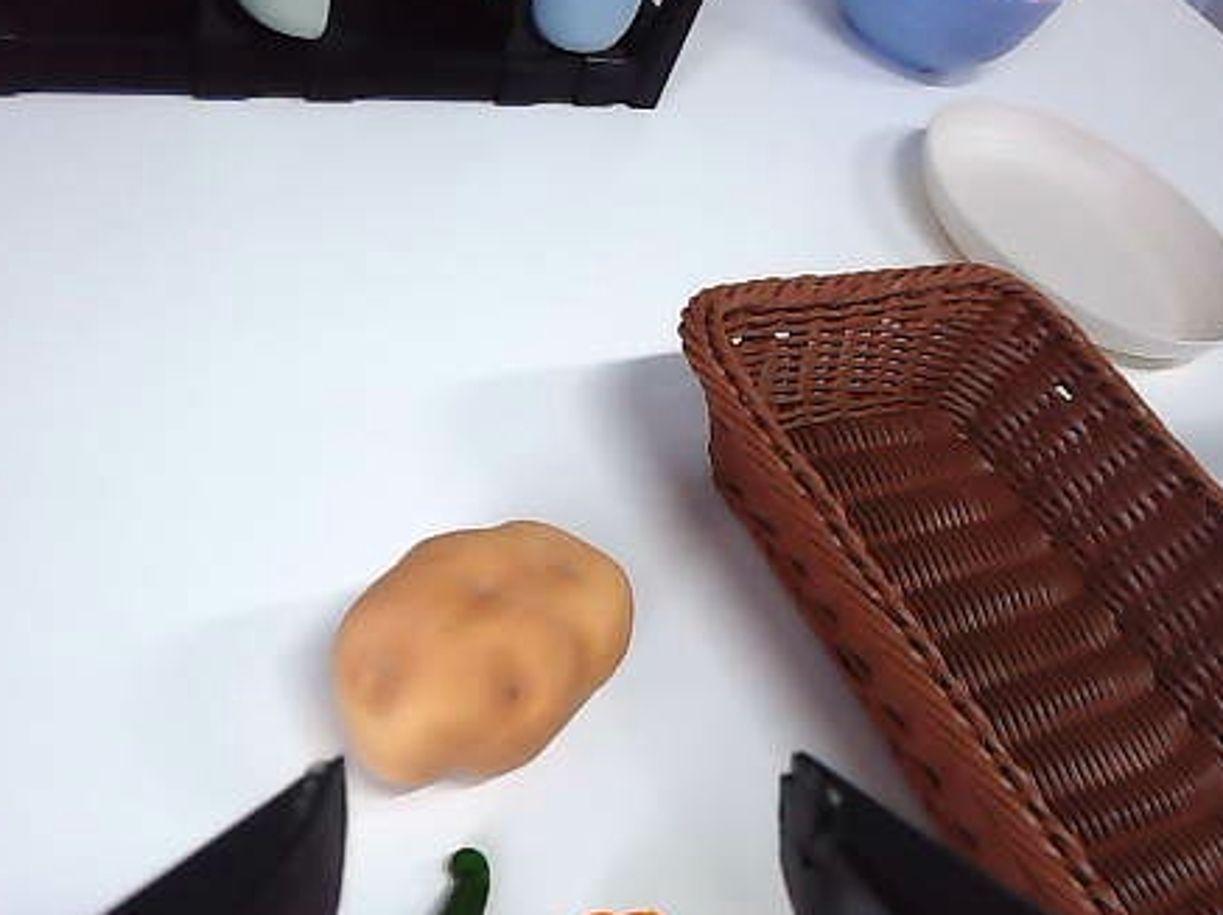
open gripper how much for the potato?
1) 1.2 inches
2) 2.5 inches
-> 2) 2.5 inches
Compute the real length of the potato.
1) 5.8 inches
2) 2.2 inches
3) 1.3 inches
4) 3.5 inches
-> 4) 3.5 inches
How far off is the potato from whoever took this picture?
1) 13.0 inches
2) 7.7 inches
-> 1) 13.0 inches
